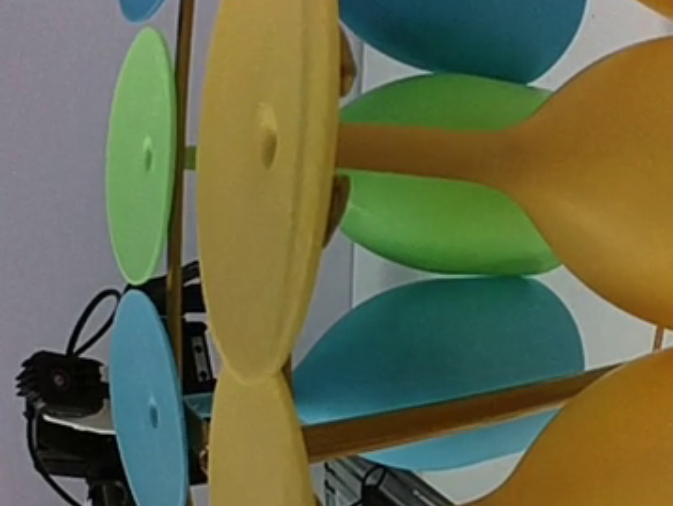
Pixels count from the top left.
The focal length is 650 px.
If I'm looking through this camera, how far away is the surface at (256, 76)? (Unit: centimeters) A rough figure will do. 10
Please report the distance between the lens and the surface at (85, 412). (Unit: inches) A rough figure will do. 16
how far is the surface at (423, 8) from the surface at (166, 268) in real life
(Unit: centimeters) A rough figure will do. 12
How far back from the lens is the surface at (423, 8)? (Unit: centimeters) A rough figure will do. 22
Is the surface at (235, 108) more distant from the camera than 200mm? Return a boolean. False
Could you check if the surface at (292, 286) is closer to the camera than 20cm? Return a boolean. True
